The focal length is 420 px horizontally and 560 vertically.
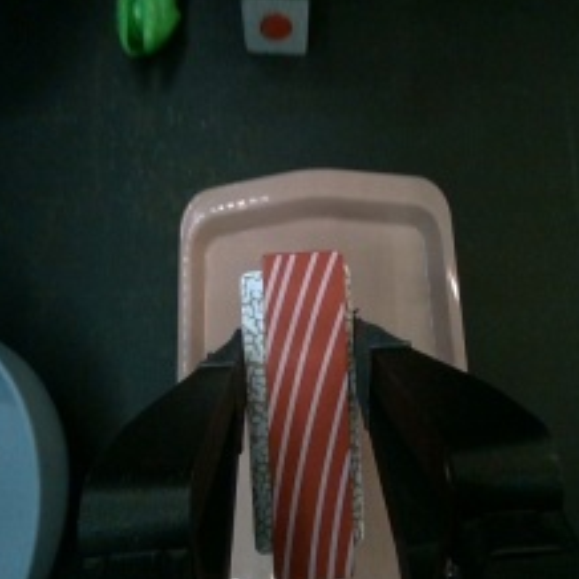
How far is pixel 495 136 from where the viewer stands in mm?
243

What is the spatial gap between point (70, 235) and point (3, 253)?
39 millimetres

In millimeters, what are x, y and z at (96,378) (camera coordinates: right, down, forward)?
(-106, 37, 228)

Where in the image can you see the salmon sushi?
[301,413]

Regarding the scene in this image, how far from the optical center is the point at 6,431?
22.4 cm

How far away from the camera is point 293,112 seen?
246 millimetres

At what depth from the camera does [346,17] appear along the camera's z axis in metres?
0.253

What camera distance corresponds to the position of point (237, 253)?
0.235m

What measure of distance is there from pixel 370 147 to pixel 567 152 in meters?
0.116

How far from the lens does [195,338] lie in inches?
8.90

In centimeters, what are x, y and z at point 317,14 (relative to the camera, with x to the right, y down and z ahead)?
(1.7, -12.7, 25.3)

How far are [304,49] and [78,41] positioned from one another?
0.139 meters

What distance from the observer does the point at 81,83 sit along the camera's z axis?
0.249 metres

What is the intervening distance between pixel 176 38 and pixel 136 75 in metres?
0.030

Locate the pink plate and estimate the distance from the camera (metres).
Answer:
[415,227], 0.235 metres

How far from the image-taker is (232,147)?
0.243m
